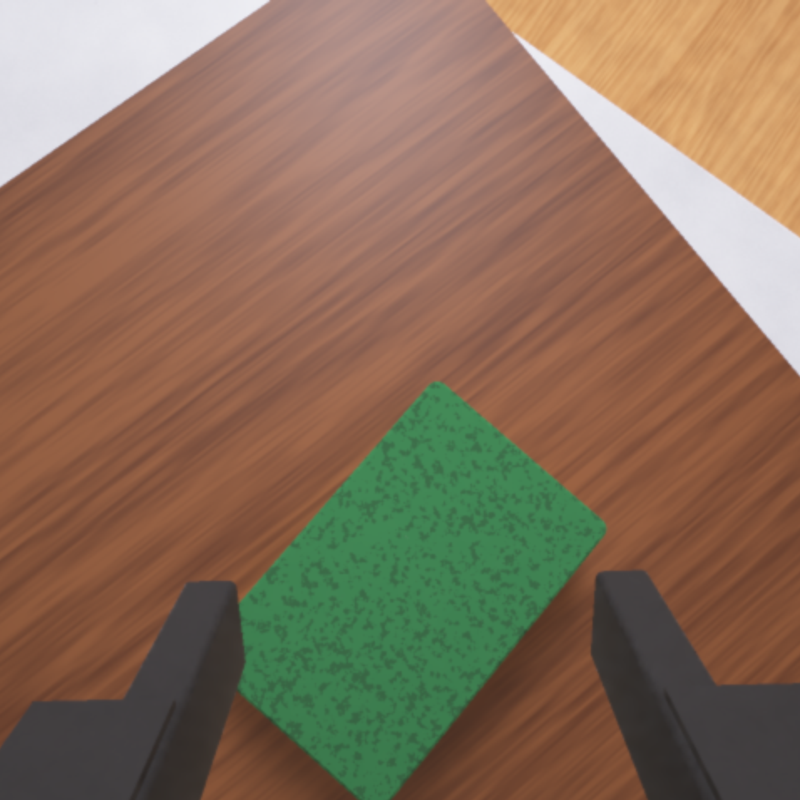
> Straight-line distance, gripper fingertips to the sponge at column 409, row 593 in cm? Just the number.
6.9
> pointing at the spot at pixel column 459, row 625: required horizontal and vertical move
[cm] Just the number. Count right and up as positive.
+1.3, -4.3
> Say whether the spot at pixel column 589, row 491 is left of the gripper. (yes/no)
No.
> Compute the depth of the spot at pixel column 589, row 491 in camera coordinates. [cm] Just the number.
23.7
